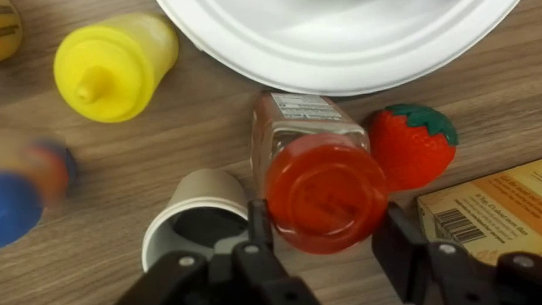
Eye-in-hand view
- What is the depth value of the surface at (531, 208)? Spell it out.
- Nine inches.
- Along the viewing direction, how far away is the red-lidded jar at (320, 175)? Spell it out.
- Six inches.
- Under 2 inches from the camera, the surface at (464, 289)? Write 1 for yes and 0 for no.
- 0
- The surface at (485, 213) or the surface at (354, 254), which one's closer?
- The surface at (485, 213).
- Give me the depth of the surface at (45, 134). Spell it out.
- Ten inches.
